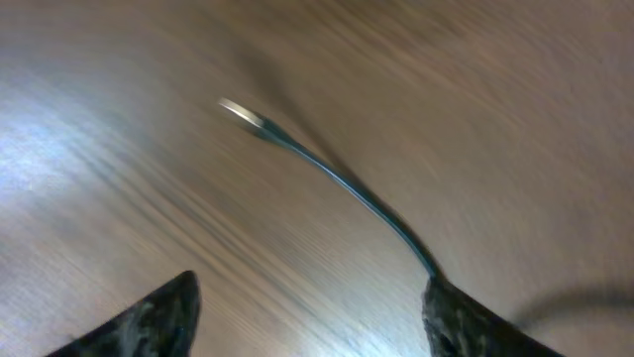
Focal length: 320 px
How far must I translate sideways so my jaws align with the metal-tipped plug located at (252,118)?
Left: 3.9cm

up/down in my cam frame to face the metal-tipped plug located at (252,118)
Up

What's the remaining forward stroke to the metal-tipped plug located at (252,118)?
12.6cm

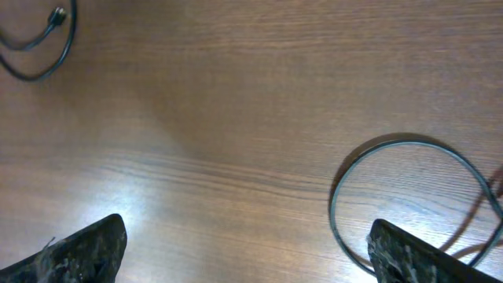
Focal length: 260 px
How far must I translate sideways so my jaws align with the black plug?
Left: 27.4cm

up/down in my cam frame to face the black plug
Up

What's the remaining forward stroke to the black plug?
32.7cm

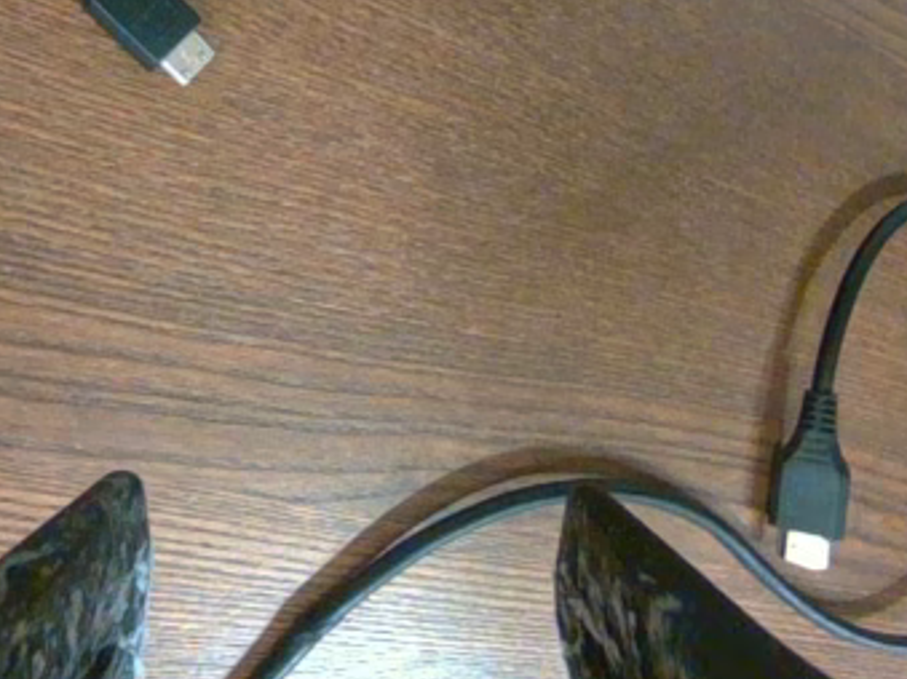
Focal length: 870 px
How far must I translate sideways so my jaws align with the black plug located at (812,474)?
Right: 13.1cm

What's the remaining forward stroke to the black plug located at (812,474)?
12.6cm

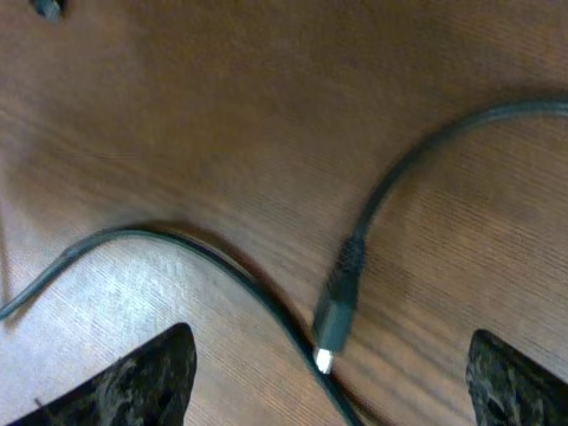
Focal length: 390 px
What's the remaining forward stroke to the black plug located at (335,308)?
4.5cm

